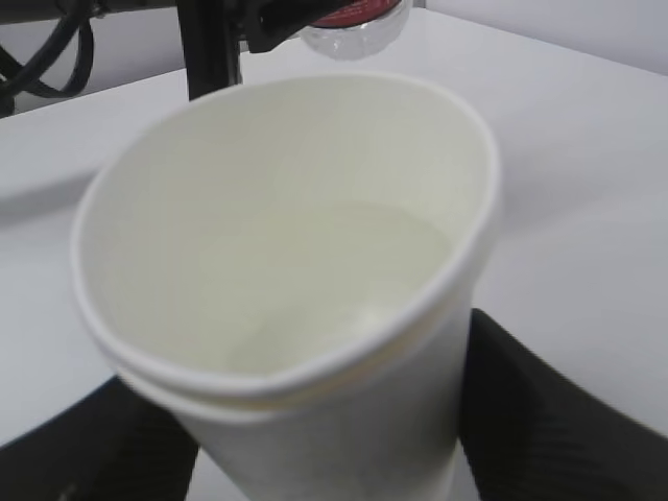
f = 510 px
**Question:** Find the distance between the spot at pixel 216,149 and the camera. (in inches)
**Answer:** 4.4 inches.

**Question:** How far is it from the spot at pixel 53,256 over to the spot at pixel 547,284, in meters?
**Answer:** 0.319 meters.

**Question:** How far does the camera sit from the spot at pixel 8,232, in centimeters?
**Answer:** 40.1 centimeters.

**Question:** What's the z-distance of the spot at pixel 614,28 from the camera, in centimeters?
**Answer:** 47.5 centimeters.

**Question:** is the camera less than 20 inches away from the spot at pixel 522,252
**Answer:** Yes.

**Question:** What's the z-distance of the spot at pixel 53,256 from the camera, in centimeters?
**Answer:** 36.0 centimeters.

